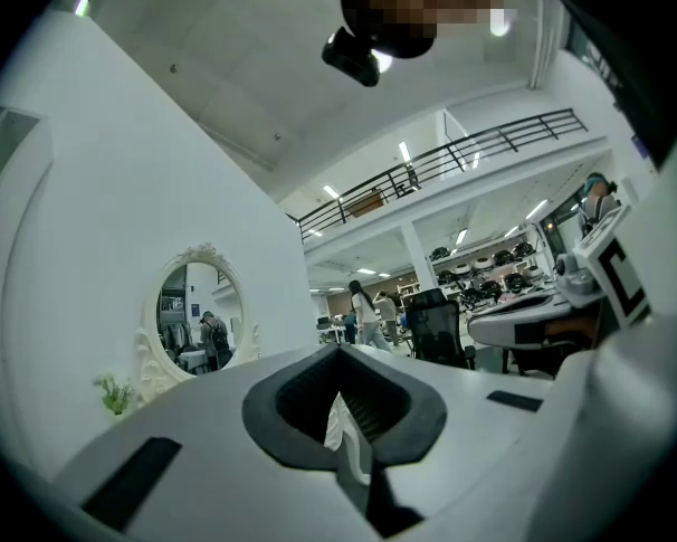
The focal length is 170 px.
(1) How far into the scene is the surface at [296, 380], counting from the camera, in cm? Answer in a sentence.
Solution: The distance between the lens and the surface at [296, 380] is 6.6 cm.
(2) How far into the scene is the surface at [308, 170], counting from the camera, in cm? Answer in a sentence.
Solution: The distance between the lens and the surface at [308, 170] is 428.1 cm.
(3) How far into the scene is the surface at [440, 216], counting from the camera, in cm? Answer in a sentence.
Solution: The distance between the lens and the surface at [440, 216] is 284.1 cm.
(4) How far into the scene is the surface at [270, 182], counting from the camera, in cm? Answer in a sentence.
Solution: The distance between the lens and the surface at [270, 182] is 470.2 cm.
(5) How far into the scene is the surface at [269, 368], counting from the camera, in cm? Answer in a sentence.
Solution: The distance between the lens and the surface at [269, 368] is 7.2 cm.
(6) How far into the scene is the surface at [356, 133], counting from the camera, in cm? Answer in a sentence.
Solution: The distance between the lens and the surface at [356, 133] is 354.4 cm.
